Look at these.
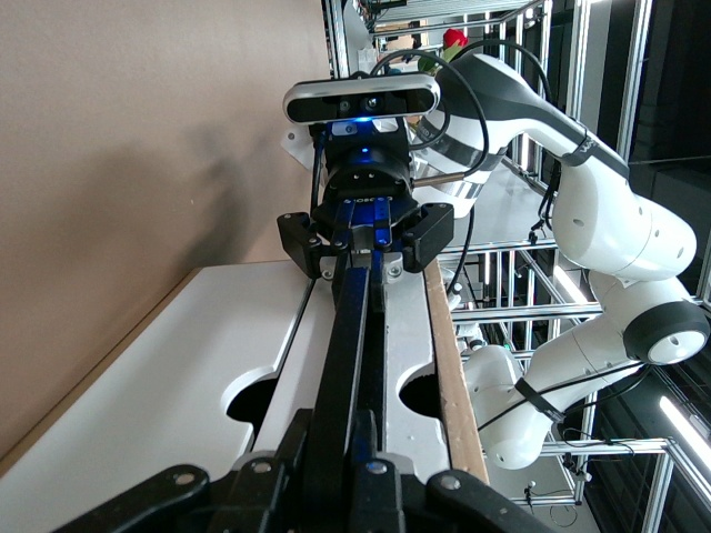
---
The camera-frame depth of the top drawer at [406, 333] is 24.7 cm.
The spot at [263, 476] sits 11.2 cm from the camera.
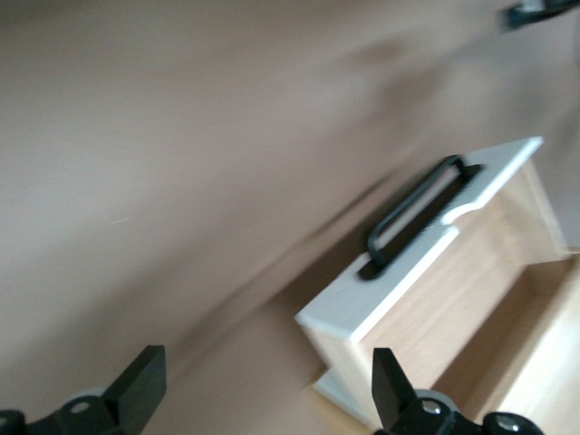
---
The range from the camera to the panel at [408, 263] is 30.1 cm.
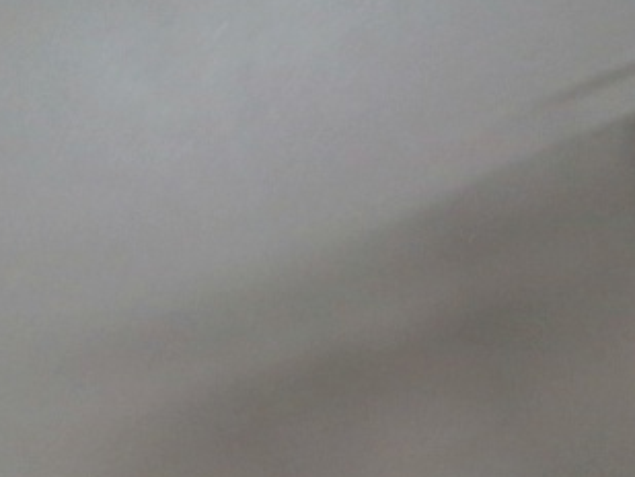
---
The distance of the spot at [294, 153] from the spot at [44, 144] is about 17.5 cm.
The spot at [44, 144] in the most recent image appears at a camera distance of 55.2 cm.
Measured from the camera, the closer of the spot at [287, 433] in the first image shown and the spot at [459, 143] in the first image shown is the spot at [287, 433] in the first image shown.
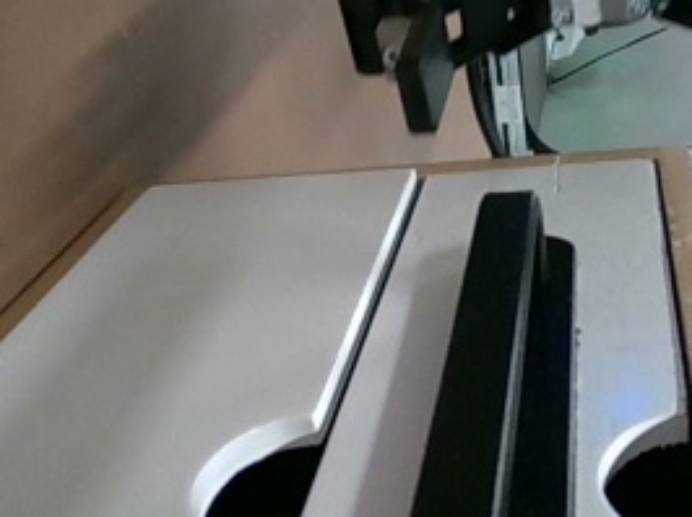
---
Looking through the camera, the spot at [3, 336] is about 31.9 cm away.
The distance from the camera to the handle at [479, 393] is 18.2 cm.
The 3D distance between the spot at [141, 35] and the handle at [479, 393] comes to 29.0 cm.
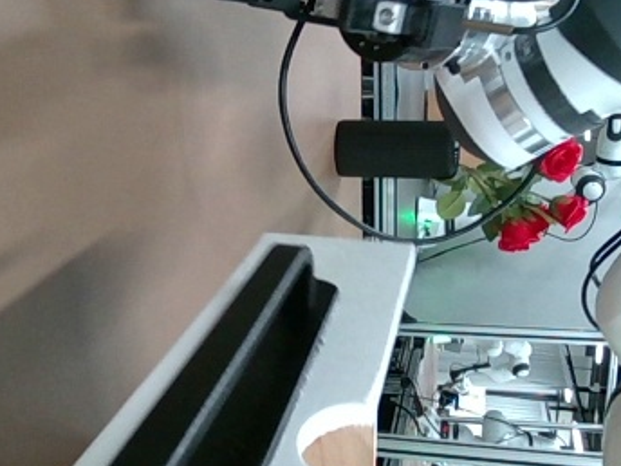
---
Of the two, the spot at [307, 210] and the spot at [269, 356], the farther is the spot at [307, 210].
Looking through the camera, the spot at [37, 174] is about 38.7 cm away.
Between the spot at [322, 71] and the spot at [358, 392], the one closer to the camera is the spot at [358, 392].
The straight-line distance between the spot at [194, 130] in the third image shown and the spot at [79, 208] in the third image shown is 9.8 cm.
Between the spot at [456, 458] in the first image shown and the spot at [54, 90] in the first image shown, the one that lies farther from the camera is the spot at [54, 90] in the first image shown.
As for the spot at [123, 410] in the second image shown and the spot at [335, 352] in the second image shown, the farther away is the spot at [335, 352] in the second image shown.
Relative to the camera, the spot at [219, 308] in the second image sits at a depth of 38.9 cm.
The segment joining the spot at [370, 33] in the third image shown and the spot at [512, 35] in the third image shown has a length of 9.7 cm.
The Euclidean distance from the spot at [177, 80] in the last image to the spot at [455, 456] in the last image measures 127.9 cm.
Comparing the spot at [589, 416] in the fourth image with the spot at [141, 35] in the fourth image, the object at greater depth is the spot at [141, 35] in the fourth image.
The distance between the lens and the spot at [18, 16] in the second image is 29.7 cm.
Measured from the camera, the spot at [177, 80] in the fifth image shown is 56.3 cm away.
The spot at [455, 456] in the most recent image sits 158.5 cm from the camera.
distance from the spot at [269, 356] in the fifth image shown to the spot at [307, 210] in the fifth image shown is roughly 81.4 cm
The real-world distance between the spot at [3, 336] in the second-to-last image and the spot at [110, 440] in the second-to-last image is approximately 8.7 cm.
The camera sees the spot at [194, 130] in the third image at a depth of 55.5 cm.
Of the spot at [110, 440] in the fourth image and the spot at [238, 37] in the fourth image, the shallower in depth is the spot at [110, 440] in the fourth image.
